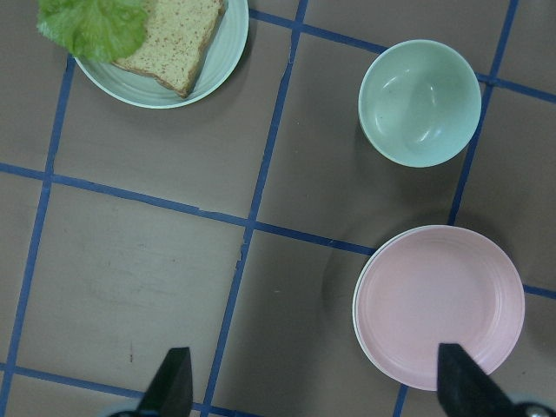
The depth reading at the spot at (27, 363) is 48.2 cm.
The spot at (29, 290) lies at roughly 47.5 cm from the camera.
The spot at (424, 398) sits 51.8 cm from the camera.
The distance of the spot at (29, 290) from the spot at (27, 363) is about 9.0 cm.
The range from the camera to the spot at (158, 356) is 49.1 cm.
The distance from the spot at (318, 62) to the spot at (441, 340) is 37.6 cm.
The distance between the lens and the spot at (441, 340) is 50.5 cm.
